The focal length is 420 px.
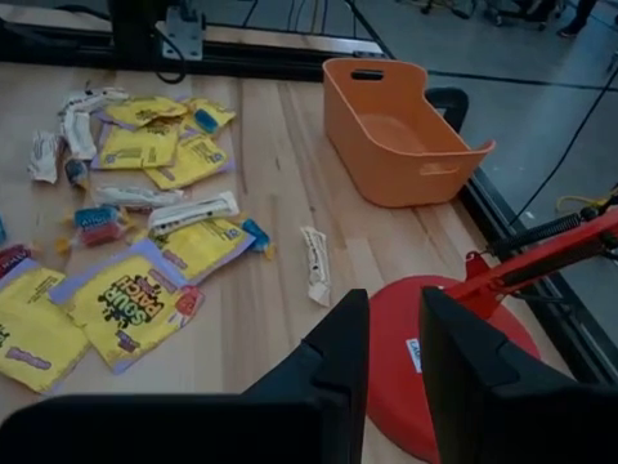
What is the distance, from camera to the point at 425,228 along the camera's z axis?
429 millimetres

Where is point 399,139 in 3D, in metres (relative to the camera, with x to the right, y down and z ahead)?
(0.120, -0.121, 0.542)

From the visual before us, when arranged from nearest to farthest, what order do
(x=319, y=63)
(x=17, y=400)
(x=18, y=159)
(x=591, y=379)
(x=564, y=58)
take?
(x=17, y=400) < (x=591, y=379) < (x=18, y=159) < (x=319, y=63) < (x=564, y=58)

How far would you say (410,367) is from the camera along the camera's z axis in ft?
0.925

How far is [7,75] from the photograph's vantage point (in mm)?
522

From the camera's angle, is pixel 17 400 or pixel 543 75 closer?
pixel 17 400

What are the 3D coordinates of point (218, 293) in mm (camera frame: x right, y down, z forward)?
(-72, 49, 340)

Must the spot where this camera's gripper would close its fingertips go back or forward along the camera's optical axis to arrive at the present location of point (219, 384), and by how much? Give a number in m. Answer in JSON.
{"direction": "forward", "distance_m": 0.179}

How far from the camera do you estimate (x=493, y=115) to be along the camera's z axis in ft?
8.536

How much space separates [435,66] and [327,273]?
10.200ft

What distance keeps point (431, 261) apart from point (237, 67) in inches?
15.63

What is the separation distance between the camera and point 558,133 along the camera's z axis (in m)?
2.546

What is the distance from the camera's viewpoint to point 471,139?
232.6 cm

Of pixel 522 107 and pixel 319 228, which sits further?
pixel 522 107

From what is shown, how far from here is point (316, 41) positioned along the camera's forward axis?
74.4 centimetres

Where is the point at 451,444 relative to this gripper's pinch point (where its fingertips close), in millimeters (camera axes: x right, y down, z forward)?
(7, 20, -32)

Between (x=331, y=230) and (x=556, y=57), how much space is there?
13.942 feet

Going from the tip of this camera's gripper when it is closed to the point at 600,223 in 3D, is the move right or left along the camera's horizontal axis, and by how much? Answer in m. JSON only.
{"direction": "right", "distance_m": 0.158}

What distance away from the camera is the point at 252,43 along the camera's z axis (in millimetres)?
692

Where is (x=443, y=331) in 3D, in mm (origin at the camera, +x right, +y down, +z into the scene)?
(25, 19, 77)

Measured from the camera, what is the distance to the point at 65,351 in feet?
0.936

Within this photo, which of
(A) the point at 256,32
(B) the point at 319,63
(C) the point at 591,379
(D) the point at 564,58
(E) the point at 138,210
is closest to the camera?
(C) the point at 591,379

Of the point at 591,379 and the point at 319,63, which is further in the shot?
the point at 319,63

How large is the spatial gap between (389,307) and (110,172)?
0.301 m

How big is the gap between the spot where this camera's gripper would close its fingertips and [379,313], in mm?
213

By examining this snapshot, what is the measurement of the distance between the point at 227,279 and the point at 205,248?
3.2 cm

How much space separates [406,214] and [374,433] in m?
0.235
